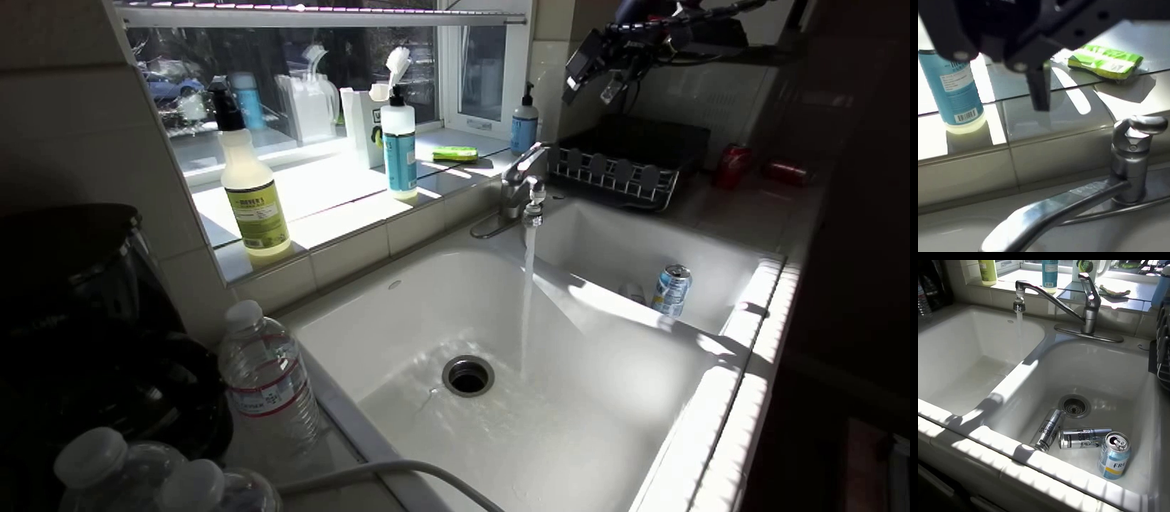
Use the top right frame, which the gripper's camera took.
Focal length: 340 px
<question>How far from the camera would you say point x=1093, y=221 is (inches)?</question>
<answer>16.0 inches from the camera.</answer>
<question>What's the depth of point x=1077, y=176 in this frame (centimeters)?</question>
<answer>Roughly 46.9 centimeters from the viewpoint.</answer>
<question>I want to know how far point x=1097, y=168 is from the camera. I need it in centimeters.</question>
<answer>Looks like 47.1 centimeters.</answer>
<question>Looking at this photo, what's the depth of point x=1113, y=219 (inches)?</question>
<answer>About 15.9 inches.</answer>
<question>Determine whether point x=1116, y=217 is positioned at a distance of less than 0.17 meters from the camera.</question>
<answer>nope</answer>
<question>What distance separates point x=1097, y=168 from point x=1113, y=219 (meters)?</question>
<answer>My estimate is 0.088 meters.</answer>
